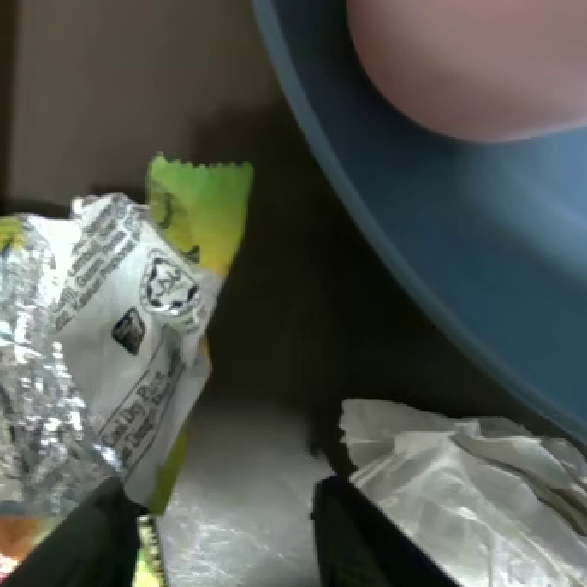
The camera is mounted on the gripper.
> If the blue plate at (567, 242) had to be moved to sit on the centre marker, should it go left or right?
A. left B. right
A
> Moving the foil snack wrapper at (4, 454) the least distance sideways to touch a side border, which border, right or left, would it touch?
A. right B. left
B
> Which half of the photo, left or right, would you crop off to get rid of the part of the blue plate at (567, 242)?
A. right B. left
A
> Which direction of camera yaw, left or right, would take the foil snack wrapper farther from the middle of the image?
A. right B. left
A
